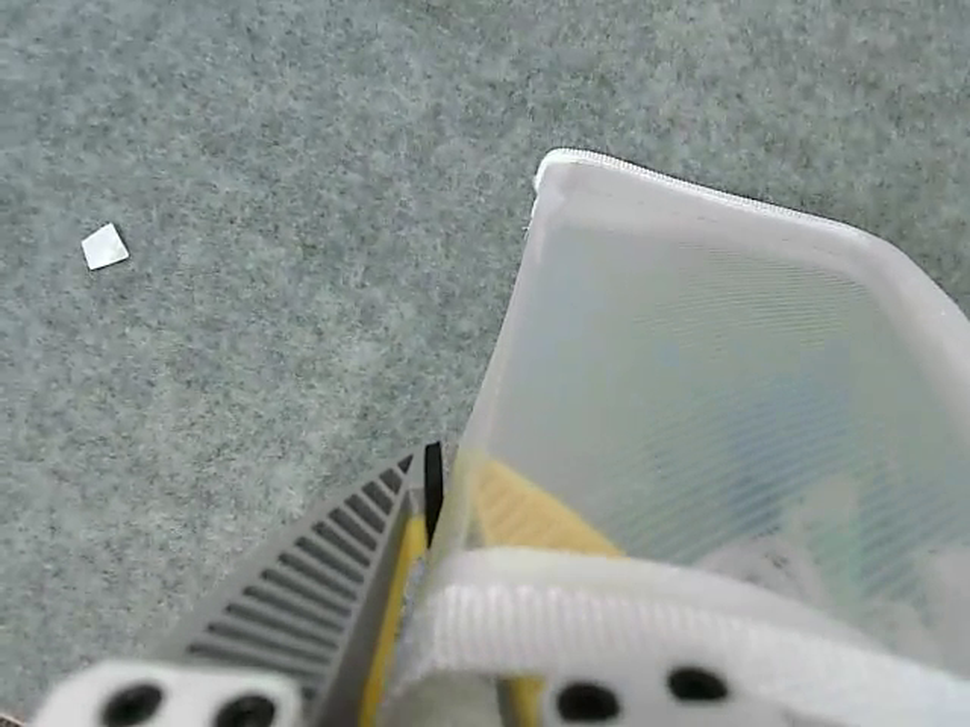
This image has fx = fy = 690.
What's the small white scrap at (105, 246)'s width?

1.5 centimeters

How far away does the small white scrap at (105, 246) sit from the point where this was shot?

23.0 centimeters

